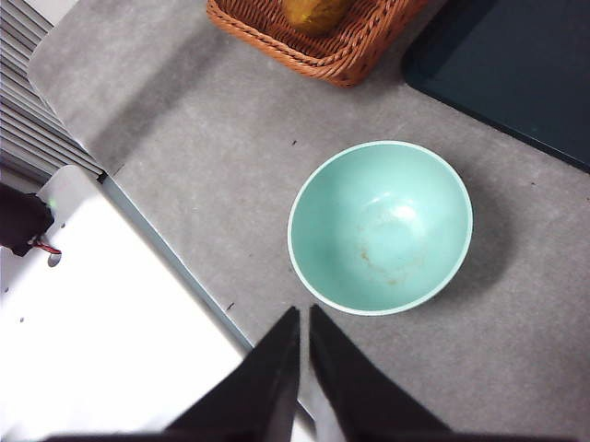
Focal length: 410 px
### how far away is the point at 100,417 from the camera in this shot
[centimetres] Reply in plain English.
The distance between the lens and the point at 100,417 is 35.5 centimetres.

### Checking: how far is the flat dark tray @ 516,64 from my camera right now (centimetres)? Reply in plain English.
The camera sees the flat dark tray @ 516,64 at a depth of 32.5 centimetres.

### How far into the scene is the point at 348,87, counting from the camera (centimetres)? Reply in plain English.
As far as I can tell, the point at 348,87 is 37.9 centimetres from the camera.

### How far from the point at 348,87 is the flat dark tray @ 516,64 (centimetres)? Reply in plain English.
The distance separating the flat dark tray @ 516,64 and the point at 348,87 is roughly 13.6 centimetres.

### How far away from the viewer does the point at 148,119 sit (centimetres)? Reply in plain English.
Measured from the camera, the point at 148,119 is 47.6 centimetres away.

